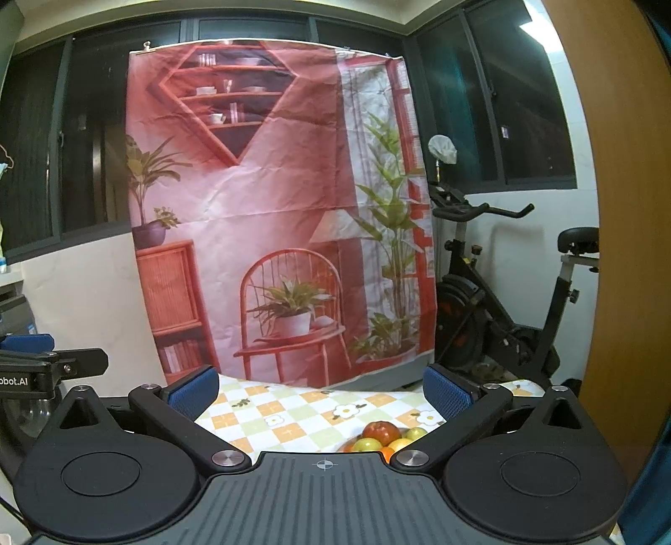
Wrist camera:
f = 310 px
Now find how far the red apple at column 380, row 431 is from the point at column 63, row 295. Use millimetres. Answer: Approximately 1400 millimetres.
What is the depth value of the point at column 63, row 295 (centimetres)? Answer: The point at column 63, row 295 sits about 105.1 centimetres away.
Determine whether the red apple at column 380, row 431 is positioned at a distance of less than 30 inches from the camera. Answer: Yes
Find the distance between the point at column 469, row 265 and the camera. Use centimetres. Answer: Around 136.5 centimetres.
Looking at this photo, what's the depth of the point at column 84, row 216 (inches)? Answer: Approximately 45.2 inches.
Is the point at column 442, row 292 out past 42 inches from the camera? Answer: Yes
